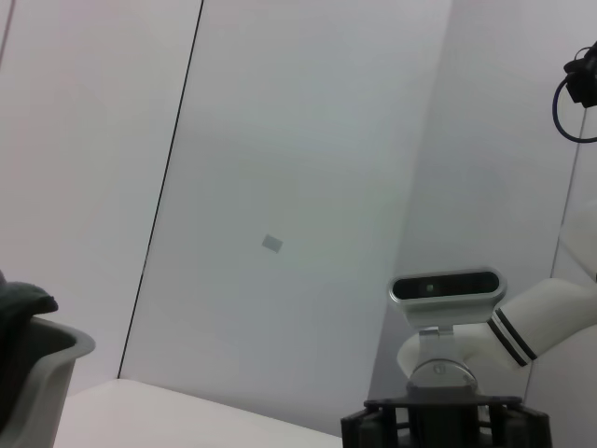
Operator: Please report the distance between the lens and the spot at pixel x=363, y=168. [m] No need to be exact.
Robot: about 0.90 metres
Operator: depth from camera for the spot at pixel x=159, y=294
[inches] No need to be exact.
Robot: about 36 inches
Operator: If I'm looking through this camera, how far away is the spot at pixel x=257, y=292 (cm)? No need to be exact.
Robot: about 91 centimetres
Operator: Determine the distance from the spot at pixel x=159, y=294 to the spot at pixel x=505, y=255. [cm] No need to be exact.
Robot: about 85 centimetres
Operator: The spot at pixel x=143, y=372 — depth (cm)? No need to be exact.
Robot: about 93 centimetres
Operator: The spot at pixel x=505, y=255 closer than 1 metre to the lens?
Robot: no
